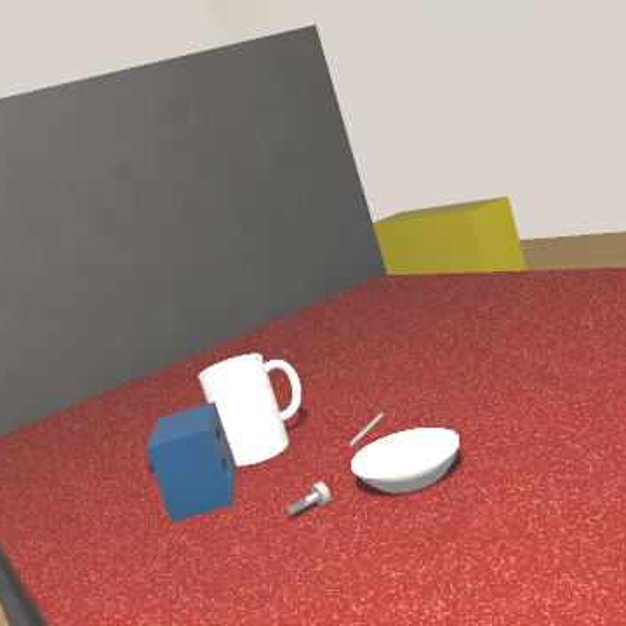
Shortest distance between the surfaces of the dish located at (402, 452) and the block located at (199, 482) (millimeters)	126 mm
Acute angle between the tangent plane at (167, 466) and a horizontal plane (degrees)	90°
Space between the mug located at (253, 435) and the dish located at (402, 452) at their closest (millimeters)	146 mm
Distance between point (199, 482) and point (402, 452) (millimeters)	194 mm
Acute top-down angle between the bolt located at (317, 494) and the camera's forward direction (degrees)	61°
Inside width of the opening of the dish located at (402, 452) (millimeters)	95 mm
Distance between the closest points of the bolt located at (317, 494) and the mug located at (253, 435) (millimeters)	148 mm
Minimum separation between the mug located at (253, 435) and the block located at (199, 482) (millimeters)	7 mm
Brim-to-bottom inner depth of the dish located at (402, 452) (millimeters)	21 mm
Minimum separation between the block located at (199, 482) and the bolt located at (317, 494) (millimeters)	89 mm
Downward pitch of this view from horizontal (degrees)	11°
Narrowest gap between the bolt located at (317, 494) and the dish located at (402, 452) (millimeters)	27 mm
